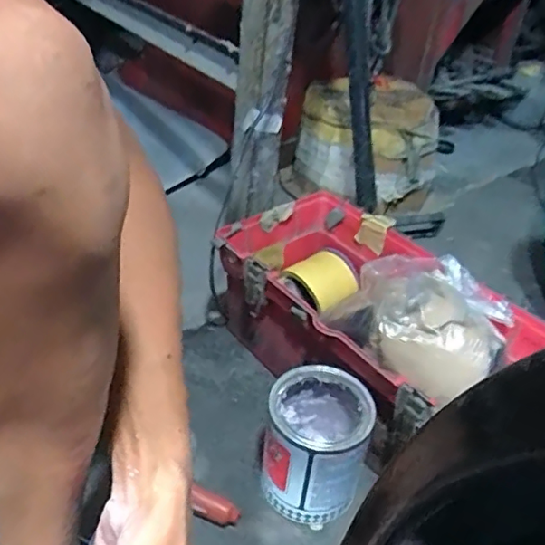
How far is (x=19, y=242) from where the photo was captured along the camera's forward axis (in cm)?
21.2

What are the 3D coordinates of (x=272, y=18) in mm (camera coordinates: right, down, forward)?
(1, -322, 699)

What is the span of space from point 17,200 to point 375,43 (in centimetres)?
113.8

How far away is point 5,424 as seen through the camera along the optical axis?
27.6 centimetres

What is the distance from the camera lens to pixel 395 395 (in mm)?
537

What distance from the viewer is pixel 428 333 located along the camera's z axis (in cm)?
53.3

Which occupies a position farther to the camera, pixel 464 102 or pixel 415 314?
pixel 464 102

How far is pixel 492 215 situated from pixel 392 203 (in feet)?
0.820

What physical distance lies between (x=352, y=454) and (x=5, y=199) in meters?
0.413

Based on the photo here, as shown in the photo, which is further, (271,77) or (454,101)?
(454,101)

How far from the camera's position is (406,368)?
0.533 metres

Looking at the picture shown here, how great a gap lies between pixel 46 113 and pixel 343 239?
66.0cm

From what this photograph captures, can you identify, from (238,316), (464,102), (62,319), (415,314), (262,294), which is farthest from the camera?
(464,102)

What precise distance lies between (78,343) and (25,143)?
0.334ft

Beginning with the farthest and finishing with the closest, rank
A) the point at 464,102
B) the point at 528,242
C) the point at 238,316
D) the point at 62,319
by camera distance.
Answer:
the point at 464,102, the point at 528,242, the point at 238,316, the point at 62,319

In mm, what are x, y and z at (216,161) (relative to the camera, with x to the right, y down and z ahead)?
(-125, -248, 1233)

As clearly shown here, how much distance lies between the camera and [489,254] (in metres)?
1.022

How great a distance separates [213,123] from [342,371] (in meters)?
0.800

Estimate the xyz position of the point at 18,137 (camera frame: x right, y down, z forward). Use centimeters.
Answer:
(-8.7, -4.6, 18.9)

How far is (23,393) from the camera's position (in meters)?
0.264

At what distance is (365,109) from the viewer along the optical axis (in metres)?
0.940

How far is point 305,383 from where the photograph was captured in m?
0.600

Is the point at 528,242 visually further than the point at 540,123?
No
